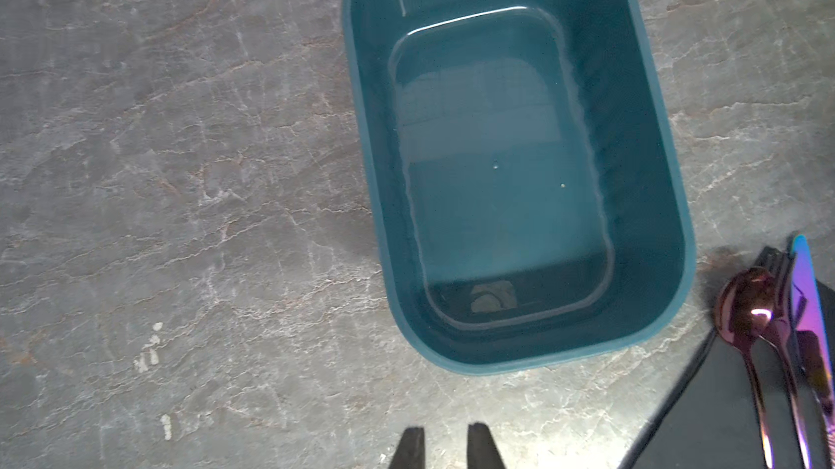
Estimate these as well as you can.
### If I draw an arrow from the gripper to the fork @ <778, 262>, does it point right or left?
right

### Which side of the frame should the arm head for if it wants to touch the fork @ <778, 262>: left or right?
right

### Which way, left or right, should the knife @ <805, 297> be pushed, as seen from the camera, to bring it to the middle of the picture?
left

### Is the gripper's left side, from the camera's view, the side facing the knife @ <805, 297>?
no

